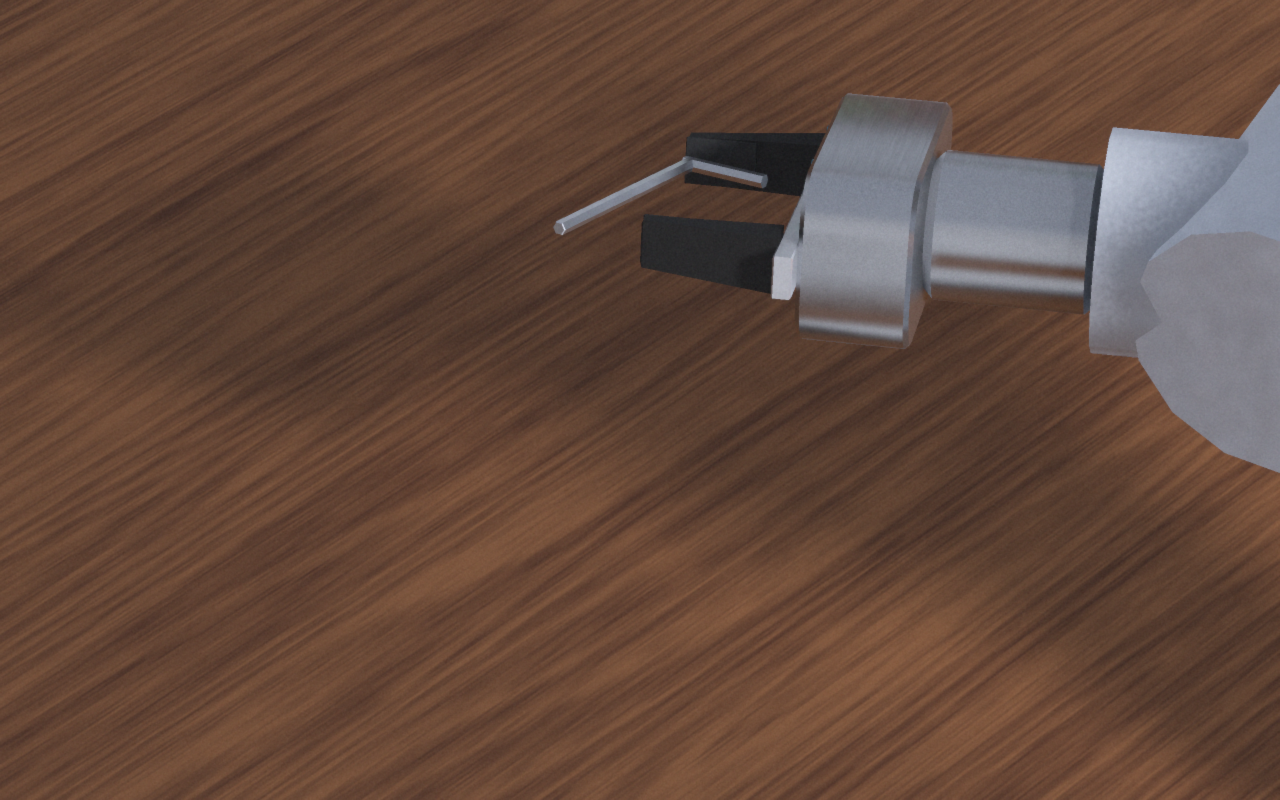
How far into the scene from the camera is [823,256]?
1338 mm

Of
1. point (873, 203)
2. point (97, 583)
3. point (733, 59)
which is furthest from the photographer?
point (733, 59)

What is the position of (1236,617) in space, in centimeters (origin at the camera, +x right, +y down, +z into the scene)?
(20.8, 7.6, 156.7)

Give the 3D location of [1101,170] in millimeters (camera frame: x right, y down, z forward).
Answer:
(140, -70, 1368)

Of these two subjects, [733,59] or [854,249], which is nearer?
[854,249]

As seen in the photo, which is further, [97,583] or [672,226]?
[97,583]

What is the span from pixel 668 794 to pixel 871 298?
0.241 m

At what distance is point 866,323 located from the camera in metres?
1.343

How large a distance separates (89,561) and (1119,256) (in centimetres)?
43.4

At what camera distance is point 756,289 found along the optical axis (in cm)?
134.6

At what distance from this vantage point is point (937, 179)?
1364 millimetres

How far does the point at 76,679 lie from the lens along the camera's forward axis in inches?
61.05

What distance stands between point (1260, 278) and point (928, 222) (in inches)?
4.18

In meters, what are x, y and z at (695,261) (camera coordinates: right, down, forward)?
(0.017, -0.042, 1.350)

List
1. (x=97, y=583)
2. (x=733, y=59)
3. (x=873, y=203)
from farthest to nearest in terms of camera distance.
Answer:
(x=733, y=59) → (x=97, y=583) → (x=873, y=203)

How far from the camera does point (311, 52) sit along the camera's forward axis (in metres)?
1.813

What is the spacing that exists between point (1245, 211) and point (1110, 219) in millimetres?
43

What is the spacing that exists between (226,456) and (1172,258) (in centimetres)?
43.8

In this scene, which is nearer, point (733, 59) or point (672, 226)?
point (672, 226)

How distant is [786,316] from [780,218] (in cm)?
5.8

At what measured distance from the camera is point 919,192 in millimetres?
1335

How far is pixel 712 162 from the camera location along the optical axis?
1422 millimetres

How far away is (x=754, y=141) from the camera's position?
4.672ft
